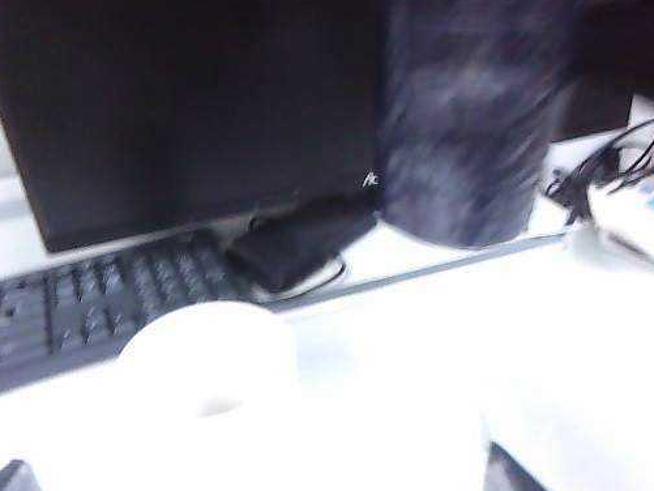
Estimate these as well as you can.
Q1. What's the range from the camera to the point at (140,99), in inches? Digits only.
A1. 16.2

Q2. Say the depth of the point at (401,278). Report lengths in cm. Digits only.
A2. 53.0

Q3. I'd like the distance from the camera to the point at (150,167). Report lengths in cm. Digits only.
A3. 43.8

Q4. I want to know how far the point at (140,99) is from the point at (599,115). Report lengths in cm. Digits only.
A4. 42.1

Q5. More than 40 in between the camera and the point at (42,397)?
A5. no

